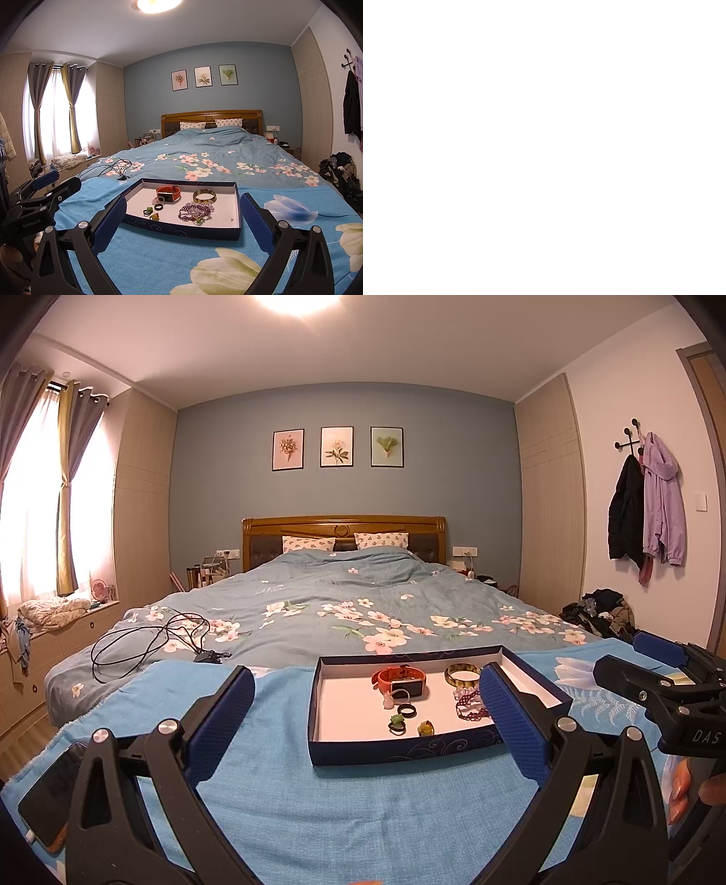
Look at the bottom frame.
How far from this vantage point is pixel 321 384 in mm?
2158

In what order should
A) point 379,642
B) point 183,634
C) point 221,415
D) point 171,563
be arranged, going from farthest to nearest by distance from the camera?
point 171,563
point 221,415
point 183,634
point 379,642

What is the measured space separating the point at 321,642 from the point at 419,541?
1.859 metres

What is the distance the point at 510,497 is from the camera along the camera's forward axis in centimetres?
240.8

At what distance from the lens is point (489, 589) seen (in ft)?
4.520

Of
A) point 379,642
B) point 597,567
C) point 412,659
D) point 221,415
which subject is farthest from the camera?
point 221,415

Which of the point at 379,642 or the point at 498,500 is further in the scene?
the point at 498,500

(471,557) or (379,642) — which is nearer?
(379,642)

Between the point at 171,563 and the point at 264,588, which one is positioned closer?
the point at 264,588

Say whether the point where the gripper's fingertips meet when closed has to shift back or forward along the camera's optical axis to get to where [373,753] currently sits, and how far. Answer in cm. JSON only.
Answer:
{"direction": "forward", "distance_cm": 9.2}

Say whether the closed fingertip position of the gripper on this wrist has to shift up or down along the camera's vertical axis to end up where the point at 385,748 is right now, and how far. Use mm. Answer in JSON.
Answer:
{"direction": "down", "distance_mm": 111}

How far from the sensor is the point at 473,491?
238.9 cm

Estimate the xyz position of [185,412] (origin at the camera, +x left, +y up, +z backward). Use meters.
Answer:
(1.966, 1.905, -2.107)

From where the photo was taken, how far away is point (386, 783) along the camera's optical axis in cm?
20.1

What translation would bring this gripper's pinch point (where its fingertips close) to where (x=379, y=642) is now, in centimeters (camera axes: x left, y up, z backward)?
(-3.4, -9.5, -52.8)

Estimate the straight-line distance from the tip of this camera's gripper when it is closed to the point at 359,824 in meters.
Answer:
0.148

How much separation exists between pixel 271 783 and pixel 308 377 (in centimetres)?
284.6

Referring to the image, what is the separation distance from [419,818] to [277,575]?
1.679 m

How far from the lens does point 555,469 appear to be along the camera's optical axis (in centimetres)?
180.9

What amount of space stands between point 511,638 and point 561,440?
2.017m

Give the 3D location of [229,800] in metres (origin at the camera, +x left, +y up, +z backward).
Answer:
(0.113, -0.177, -0.160)

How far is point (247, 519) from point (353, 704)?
2.424m

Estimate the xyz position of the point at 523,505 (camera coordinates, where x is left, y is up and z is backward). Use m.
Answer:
(-1.575, 0.822, -2.409)

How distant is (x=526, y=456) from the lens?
87.17 inches

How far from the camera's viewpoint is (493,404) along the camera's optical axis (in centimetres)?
221.9

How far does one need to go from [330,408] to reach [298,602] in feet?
6.967

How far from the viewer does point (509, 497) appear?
7.892ft
